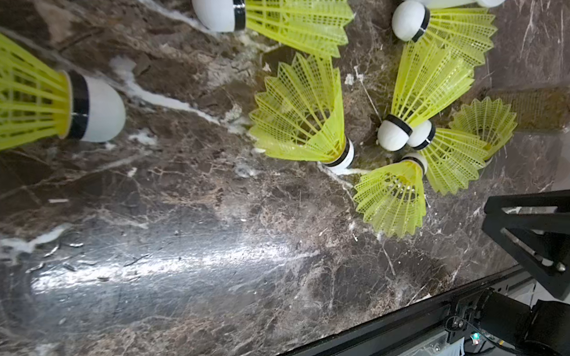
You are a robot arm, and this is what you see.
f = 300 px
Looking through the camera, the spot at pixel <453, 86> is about 0.238 m away.
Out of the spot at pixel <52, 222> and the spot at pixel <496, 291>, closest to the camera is the spot at pixel <52, 222>.
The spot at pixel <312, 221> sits 0.246 m from the camera.
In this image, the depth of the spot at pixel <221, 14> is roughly 0.165 m.
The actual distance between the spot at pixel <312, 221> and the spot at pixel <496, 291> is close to 0.402 m.
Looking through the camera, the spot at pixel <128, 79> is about 0.167 m away.
